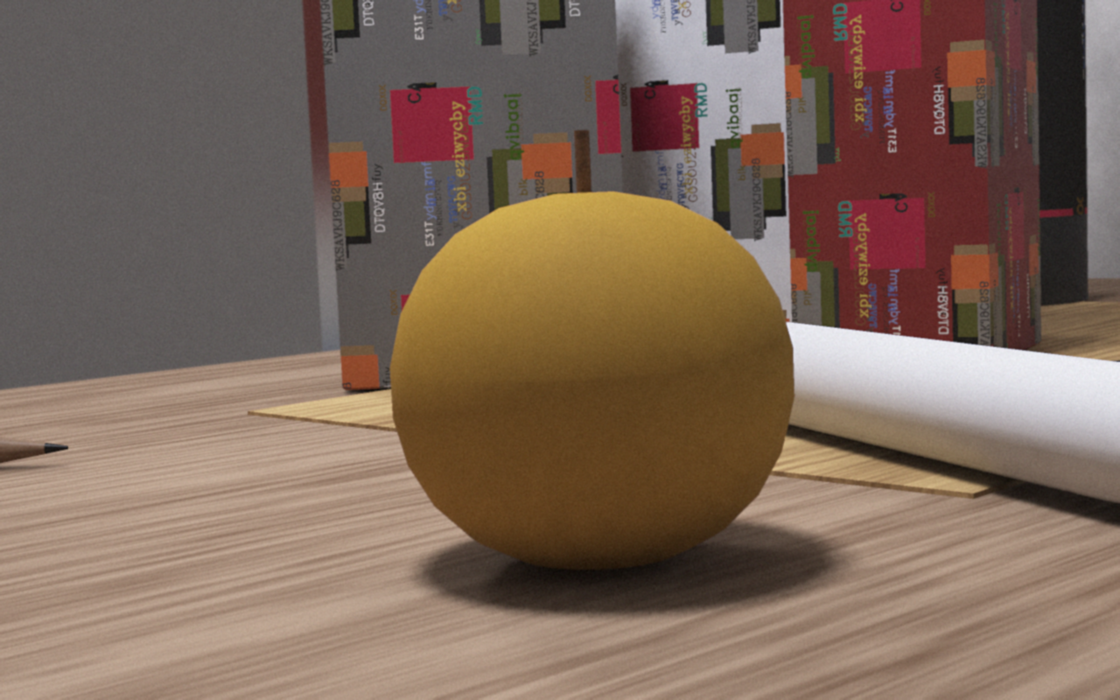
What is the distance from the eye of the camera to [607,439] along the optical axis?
0.231m

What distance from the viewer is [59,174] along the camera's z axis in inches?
196.97

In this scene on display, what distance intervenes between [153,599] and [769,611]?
0.320 ft

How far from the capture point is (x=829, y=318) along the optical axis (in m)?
0.518

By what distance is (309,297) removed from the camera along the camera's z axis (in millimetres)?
6154

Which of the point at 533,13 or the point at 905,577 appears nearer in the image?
the point at 905,577

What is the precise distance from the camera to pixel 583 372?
0.230 metres

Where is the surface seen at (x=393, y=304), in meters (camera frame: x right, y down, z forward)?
(-0.053, -0.014, 0.510)

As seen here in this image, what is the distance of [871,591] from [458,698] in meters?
0.073

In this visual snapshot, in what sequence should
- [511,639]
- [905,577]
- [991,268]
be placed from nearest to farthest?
[511,639], [905,577], [991,268]

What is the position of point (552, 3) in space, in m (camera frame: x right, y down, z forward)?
(-0.002, -0.109, 0.500)

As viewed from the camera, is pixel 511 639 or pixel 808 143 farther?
pixel 808 143

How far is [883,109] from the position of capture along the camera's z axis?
0.502 meters

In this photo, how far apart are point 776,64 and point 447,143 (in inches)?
5.45

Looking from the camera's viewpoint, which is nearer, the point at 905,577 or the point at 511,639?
the point at 511,639

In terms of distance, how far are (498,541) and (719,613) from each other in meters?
0.038

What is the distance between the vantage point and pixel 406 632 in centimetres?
22.8

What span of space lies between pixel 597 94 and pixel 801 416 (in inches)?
6.59

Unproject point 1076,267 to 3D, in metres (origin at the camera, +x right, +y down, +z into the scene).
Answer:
(0.236, -0.038, 0.729)

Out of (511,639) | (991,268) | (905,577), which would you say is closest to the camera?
(511,639)

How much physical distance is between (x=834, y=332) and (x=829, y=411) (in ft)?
0.070

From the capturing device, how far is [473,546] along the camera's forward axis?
282 mm

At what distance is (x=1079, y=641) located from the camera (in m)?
0.209
